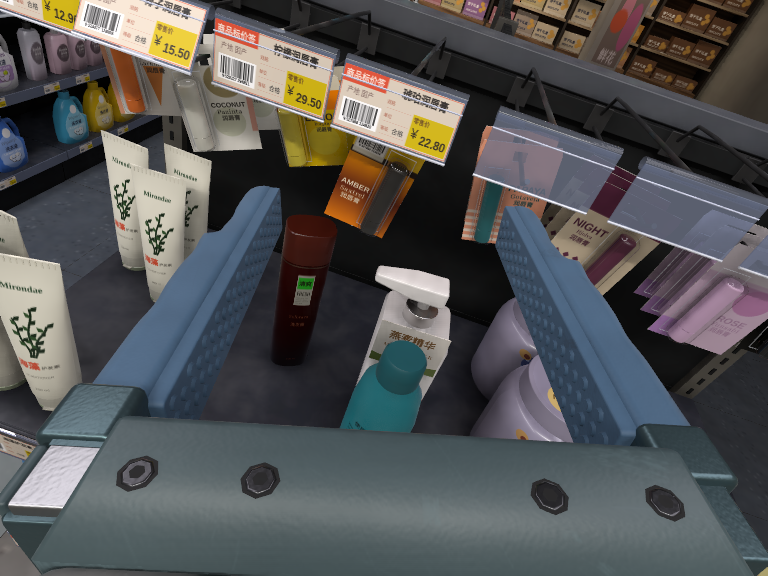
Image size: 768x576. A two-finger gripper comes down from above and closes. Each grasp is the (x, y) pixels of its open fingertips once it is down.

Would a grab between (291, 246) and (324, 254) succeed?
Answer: No

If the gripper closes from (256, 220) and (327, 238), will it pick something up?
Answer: No

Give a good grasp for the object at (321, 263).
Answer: [[276, 244], [338, 255]]

